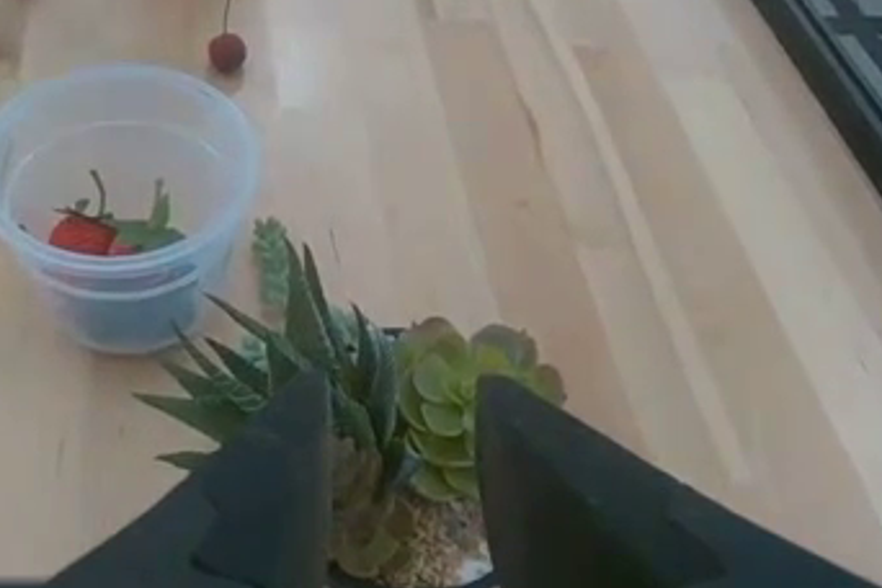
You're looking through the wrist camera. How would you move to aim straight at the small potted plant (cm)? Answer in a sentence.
The lateral and vertical move bringing the gripper in line with the small potted plant is 1.8 centimetres to the right and 11.6 centimetres down.
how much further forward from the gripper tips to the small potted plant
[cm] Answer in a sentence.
The approach depth from the fingertips to the small potted plant is about 12.0 centimetres.
